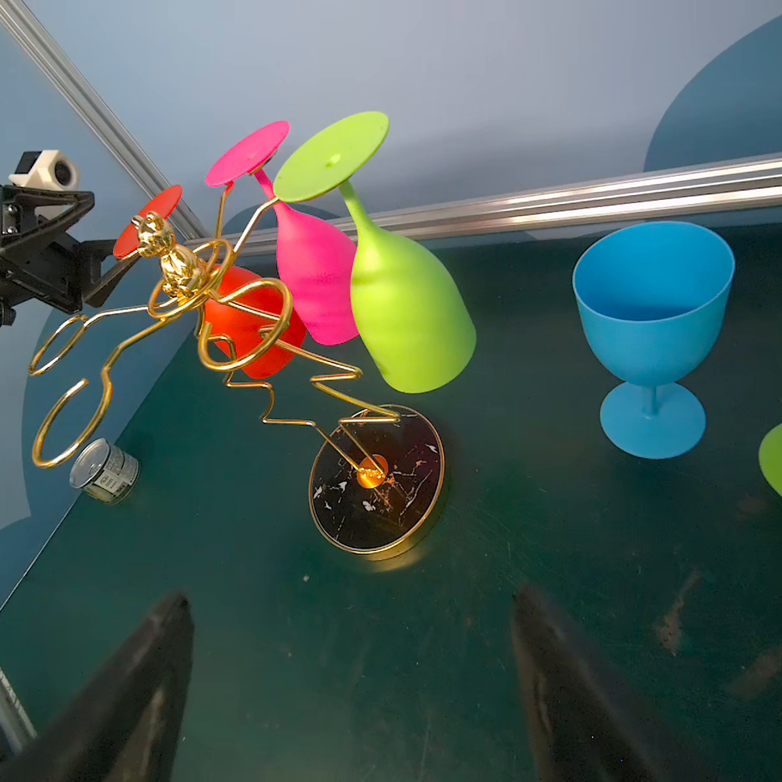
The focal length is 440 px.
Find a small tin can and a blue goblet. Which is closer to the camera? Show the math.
Small tin can: at (101, 474), depth ~ 64.5 cm
Blue goblet: at (653, 275), depth ~ 31.5 cm
Depths: 31.5 < 64.5
Closer to the camera: blue goblet
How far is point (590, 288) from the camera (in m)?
0.311
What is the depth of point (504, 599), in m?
0.356
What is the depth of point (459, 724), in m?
0.323
